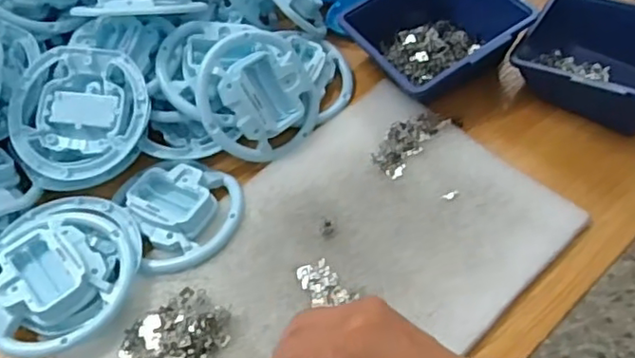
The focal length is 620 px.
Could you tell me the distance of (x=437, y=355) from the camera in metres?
0.321

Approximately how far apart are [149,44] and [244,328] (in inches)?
9.65

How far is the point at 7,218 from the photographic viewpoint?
470 mm

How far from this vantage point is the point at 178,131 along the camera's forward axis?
517mm

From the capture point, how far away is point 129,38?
0.510 m

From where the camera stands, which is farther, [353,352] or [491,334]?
[491,334]

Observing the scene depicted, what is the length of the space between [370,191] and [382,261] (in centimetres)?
6.1

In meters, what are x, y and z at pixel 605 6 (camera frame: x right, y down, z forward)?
(0.259, -0.155, 0.535)

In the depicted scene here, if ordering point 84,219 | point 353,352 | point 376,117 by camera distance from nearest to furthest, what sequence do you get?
point 353,352 → point 84,219 → point 376,117

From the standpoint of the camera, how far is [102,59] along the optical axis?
48.4cm

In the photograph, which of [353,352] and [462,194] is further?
[462,194]

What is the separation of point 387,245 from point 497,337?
10.0cm

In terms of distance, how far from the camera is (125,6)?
481 mm

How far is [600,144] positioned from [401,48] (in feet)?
0.643

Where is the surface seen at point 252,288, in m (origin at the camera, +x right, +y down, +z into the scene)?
(-0.044, 0.076, 0.440)

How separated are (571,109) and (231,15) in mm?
312

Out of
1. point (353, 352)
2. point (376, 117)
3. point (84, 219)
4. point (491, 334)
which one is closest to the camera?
point (353, 352)

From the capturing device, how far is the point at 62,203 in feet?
1.563

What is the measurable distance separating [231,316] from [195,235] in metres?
0.068

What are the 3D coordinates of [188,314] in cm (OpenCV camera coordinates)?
(-8.5, 9.1, 42.4)

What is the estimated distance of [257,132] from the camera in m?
0.494

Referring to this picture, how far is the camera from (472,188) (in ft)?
1.562
